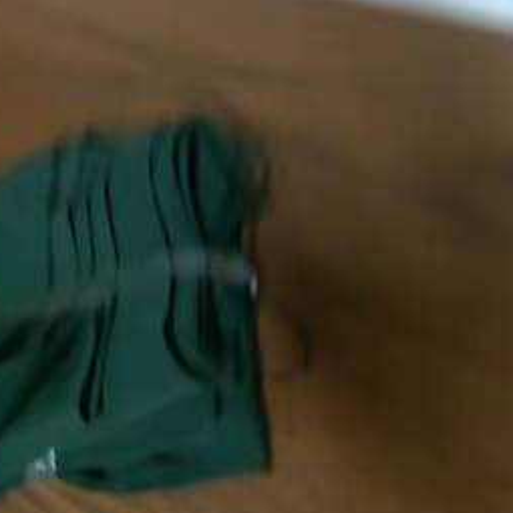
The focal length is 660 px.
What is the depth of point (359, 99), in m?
0.390
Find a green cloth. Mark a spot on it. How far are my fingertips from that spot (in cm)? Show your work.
Where the fingertips would meet: pixel (193, 430), depth ~ 9.5 cm
Green cloth: pixel (95, 391), depth ~ 26.9 cm
Ahead = object depth - fingertip depth = 26.9 - 9.5 = 17.4 cm
Right of the fingertips ~ -4.2 cm
Down from the fingertips ~ 4.6 cm
Total distance = sqrt(ahead**2 + right**2 + down**2) = sqrt(17.4**2 + (-4.2)**2 + 4.6**2) = 18.5 cm
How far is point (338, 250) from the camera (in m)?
0.343
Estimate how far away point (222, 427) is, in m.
0.288
